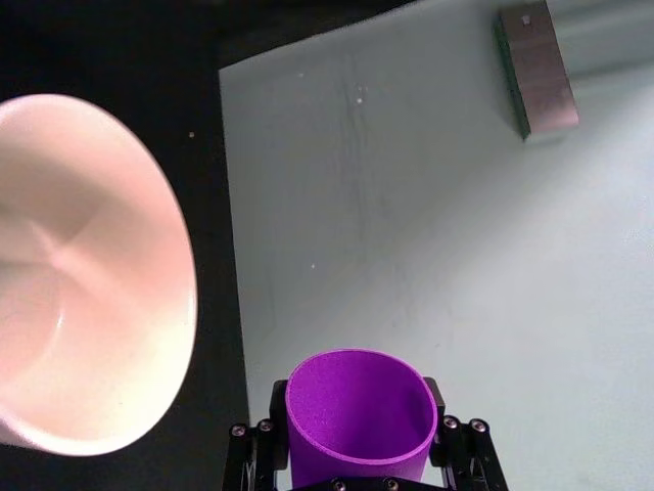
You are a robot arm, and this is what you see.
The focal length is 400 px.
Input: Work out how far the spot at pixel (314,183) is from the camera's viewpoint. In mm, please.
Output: 799 mm.
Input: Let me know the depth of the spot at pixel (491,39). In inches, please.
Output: 31 in.
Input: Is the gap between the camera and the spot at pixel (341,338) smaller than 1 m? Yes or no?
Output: Yes.
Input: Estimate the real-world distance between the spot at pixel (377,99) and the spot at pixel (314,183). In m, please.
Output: 0.21 m.
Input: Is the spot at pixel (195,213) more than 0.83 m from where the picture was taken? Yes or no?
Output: No.
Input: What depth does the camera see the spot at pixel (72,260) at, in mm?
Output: 210 mm.
